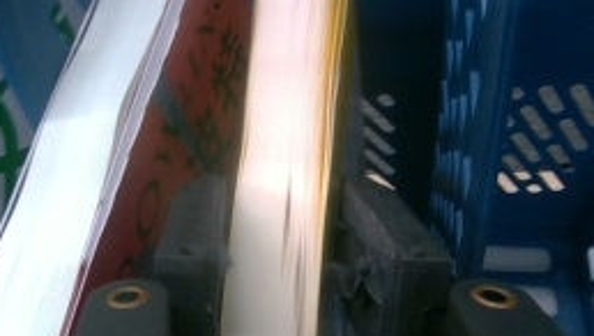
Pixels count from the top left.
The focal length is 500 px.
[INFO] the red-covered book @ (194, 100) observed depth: 11.3 cm
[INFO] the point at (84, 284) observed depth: 7.4 cm
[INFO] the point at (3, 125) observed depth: 14.3 cm
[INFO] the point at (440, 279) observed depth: 7.4 cm
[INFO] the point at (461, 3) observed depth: 12.6 cm
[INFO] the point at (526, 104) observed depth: 21.6 cm
